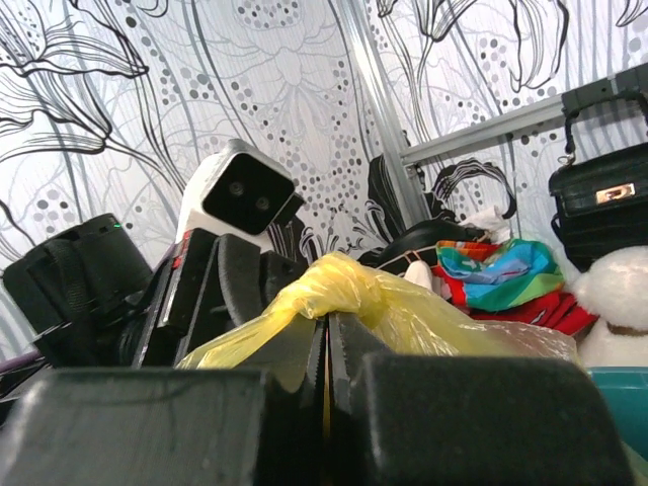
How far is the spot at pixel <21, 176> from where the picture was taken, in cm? 55 cm.
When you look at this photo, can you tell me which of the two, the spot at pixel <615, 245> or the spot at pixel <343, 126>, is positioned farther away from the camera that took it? The spot at pixel <343, 126>.
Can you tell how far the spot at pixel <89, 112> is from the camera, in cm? 60 cm.
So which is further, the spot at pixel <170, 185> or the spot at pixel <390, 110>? The spot at pixel <390, 110>.
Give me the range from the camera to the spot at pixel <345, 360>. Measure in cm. 8 cm.
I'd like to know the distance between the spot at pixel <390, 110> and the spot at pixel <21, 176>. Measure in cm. 68 cm.
